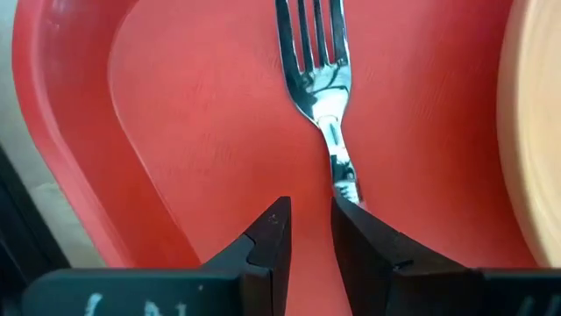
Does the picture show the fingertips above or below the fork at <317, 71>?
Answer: below
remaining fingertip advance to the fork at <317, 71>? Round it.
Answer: about 3 cm
